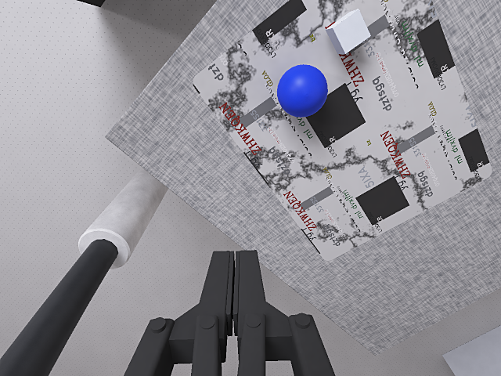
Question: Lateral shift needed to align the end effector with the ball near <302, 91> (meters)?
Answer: 0.075m right, roughly.

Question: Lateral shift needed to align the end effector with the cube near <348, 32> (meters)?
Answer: 0.132m right, roughly.

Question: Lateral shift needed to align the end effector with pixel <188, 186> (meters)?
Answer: 0.091m left, roughly.

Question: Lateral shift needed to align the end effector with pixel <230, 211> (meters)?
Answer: 0.022m left, roughly.

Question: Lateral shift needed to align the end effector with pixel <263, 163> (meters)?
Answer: 0.033m right, roughly.

